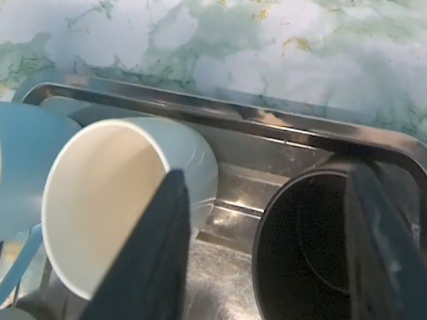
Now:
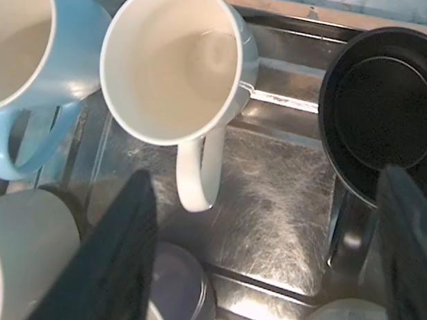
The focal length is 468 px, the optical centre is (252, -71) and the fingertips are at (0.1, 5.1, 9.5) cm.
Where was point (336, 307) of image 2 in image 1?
out of view
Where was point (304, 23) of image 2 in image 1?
[265, 128]
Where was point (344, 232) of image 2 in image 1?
out of view
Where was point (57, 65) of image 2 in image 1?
[17, 193]
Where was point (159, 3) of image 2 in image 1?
[101, 139]
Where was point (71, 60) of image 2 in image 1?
[33, 186]
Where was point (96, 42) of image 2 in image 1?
[42, 181]
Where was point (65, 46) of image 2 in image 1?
[21, 178]
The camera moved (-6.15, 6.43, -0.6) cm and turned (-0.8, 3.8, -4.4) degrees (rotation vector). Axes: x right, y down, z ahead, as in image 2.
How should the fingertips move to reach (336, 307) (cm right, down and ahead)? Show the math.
Match in image 1: out of view, so can't triangulate
Depth ~ 26.6 cm
Right of the camera ~ 4.7 cm
Down from the camera ~ 20.1 cm
Offset = (right, down, depth) - fingertips = (4.7, 20.1, 26.6) - (0.1, 5.1, 9.5) = (4.6, 15.0, 17.1) cm
Would the fingertips close on that exact spot? no
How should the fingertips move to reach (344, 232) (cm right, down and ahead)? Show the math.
Match in image 1: out of view, so can't triangulate
Depth ~ 24.1 cm
Right of the camera ~ 4.7 cm
Down from the camera ~ 14.6 cm
Offset = (right, down, depth) - fingertips = (4.7, 14.6, 24.1) - (0.1, 5.1, 9.5) = (4.6, 9.5, 14.6) cm
Would the fingertips close on that exact spot? no
